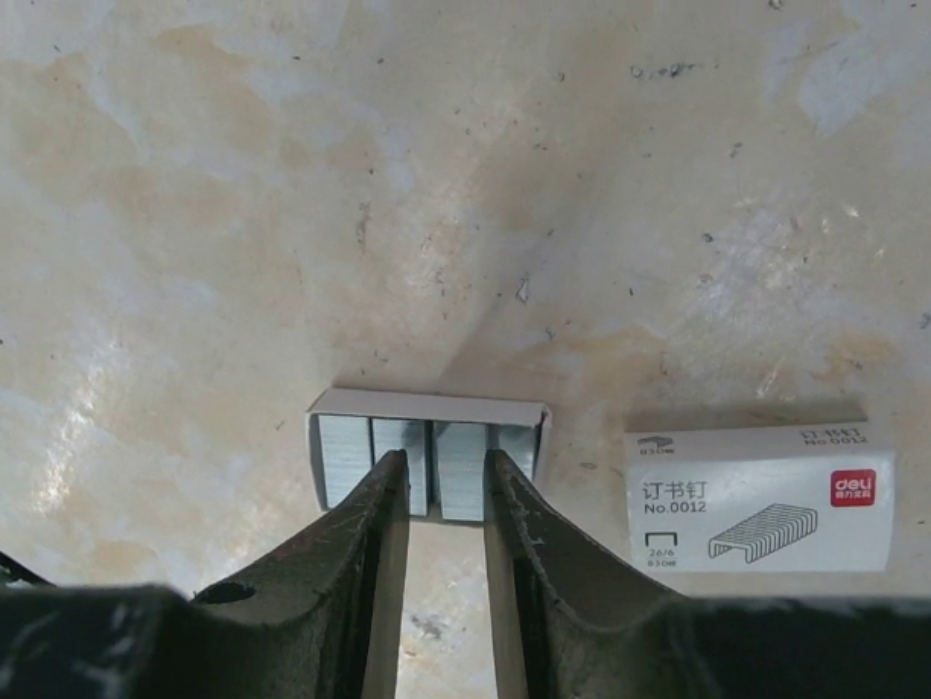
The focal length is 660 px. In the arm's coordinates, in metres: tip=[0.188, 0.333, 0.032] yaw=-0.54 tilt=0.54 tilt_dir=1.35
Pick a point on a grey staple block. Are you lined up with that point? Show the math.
Grey staple block: at (397, 434)
Going straight down, the gripper lands at: (449, 450)
Gap right in the image ≈ -0.012 m
Gap up in the image ≈ 0.003 m
Image right, in the arm's axes = (cos(yaw), sin(yaw)) = (cos(-0.54), sin(-0.54)) = (0.858, -0.514)
Image up, in the arm's axes = (-sin(yaw), cos(yaw)) = (0.514, 0.858)
Move = gap right × image right + gap up × image up = -0.012 × (0.858, -0.514) + 0.003 × (0.514, 0.858) = (-0.009, 0.009) m
Target = tip + move = (0.188, 0.333) + (-0.009, 0.009) = (0.179, 0.342) m
Distance to move = √((-0.009)² + 0.009²) = 0.013 m
Lined up (within 0.02 m)? 0.013 < 0.02, so yes
